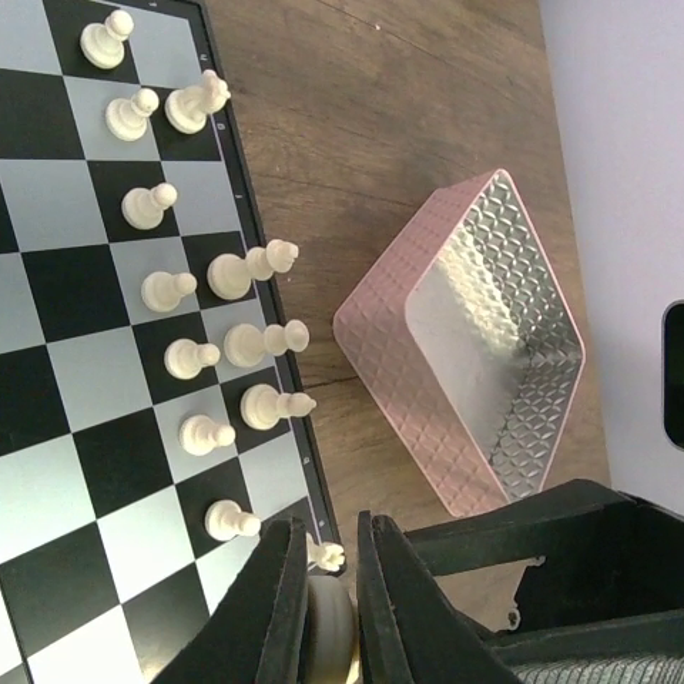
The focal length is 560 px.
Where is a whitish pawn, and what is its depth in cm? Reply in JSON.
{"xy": [163, 291], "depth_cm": 21.4}
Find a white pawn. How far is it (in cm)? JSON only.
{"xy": [126, 114], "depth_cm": 21.2}
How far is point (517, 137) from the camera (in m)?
0.52
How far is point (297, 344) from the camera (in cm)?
21.9
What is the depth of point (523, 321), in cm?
45.4
